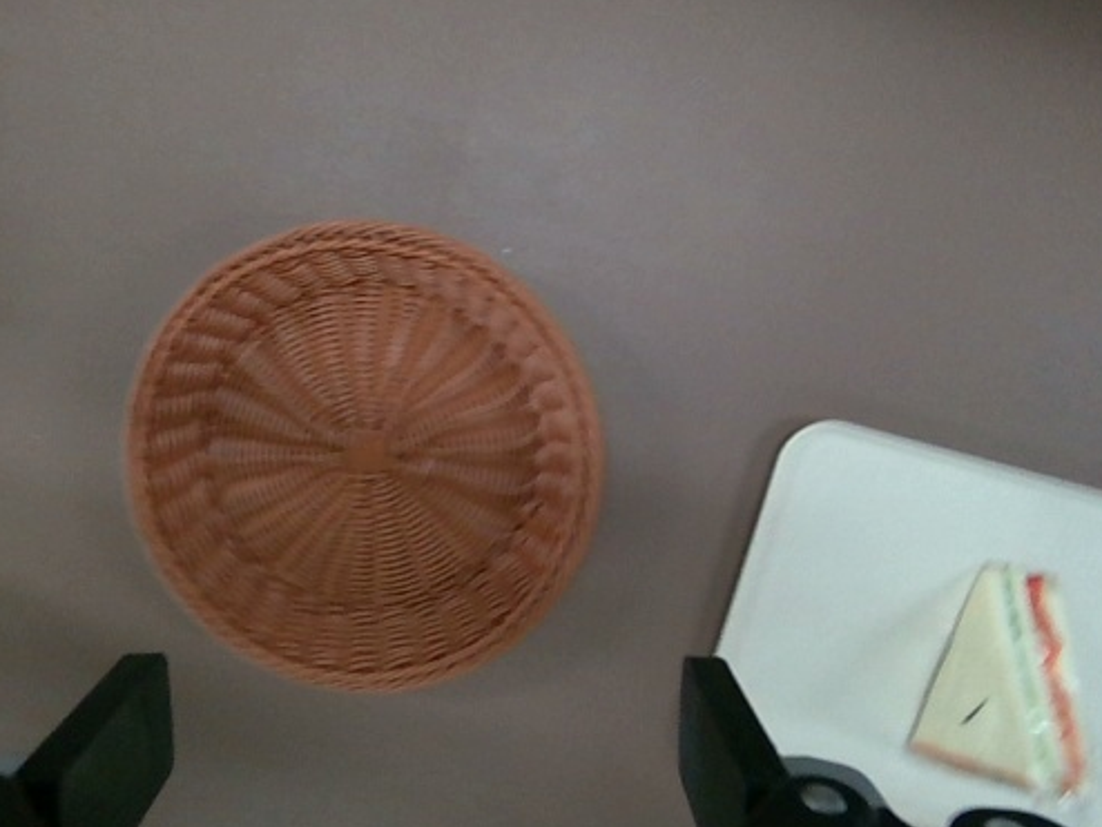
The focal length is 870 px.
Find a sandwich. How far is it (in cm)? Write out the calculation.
Location: (1004, 685)
Edge pixels: (990, 776), (1055, 586)
Apparent size = sqrt((1055 - 990)^2 + (776 - 586)^2) = 201 px
Real size ≈ 13.4 cm
Depth = focal length * real size / apparent size = 870 * 13.4 / 201 = 58.0 cm
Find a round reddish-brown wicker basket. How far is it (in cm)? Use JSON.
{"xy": [362, 455], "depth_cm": 57.0}
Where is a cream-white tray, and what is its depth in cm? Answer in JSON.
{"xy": [848, 556], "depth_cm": 58.1}
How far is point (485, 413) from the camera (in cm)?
56.5
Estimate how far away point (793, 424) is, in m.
0.573
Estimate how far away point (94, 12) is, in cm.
55.2
